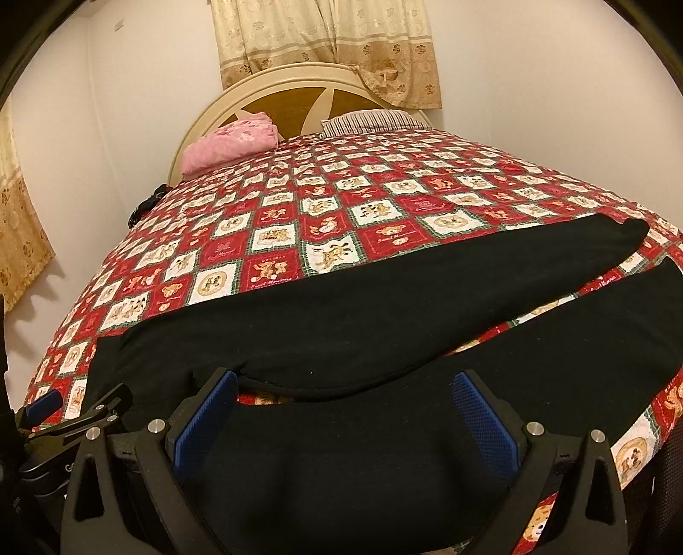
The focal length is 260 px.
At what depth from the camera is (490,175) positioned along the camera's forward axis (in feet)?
1.790

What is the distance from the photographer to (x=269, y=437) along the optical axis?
0.540 ft

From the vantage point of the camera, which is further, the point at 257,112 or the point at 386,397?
the point at 257,112

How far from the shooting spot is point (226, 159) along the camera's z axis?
47.19 inches

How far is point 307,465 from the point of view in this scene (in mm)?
144

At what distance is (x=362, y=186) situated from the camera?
0.547 m

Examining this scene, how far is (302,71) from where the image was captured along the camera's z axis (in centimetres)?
123.3

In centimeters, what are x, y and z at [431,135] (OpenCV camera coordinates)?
(41.5, -75.7, 104.3)

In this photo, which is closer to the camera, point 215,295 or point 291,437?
point 291,437

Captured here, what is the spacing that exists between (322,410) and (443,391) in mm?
91

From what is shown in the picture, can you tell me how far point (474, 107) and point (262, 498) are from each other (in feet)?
7.207

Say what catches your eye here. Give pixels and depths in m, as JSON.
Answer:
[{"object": "cream headboard", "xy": [298, 81], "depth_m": 1.271}, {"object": "bedspread", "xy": [341, 222], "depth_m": 0.427}]

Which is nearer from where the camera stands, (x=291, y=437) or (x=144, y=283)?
(x=291, y=437)

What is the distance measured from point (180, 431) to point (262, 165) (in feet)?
3.605

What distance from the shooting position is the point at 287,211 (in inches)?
19.95

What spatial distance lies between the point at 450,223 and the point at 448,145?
2.379 feet

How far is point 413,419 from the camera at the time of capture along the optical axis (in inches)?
6.43

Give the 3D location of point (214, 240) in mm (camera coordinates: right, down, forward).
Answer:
(-256, -105, 466)
